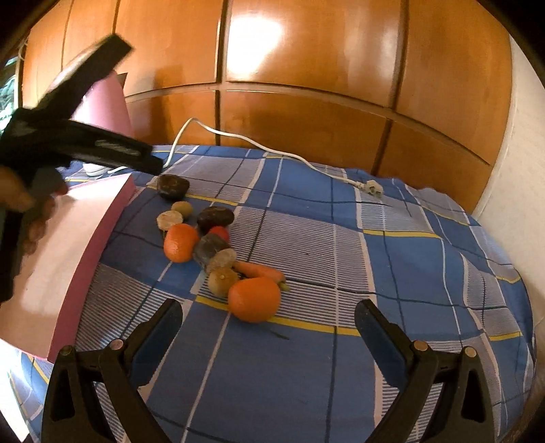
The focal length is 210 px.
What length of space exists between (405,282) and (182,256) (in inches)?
9.71

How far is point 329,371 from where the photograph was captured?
0.133 m

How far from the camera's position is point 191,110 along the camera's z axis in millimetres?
419

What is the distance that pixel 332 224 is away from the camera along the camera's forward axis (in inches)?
10.80

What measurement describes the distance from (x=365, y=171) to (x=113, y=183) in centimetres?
51.7

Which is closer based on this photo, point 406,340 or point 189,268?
point 406,340

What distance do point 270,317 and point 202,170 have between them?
0.298 metres

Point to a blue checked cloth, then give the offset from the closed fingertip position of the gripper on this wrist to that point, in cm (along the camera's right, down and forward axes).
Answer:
[340, 238], offset (9.1, -3.6, 12.6)

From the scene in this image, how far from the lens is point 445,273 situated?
8.27 inches

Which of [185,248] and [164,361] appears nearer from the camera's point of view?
[164,361]

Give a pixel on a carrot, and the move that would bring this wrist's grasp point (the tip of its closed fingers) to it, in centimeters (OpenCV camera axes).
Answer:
[261,270], offset (-0.7, -0.8, 5.5)

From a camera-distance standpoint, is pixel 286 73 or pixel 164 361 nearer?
pixel 164 361

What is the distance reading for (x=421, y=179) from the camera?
40.8 centimetres

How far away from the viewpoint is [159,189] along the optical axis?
0.874 feet

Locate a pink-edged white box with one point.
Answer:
(67, 253)

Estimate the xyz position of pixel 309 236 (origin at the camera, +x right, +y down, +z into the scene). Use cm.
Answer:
(5.1, -0.2, 25.3)

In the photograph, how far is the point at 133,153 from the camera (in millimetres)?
121

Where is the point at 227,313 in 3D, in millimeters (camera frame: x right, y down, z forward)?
(-34, 64, 166)

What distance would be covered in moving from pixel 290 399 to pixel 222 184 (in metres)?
0.303

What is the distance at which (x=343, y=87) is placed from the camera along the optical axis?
1.080ft
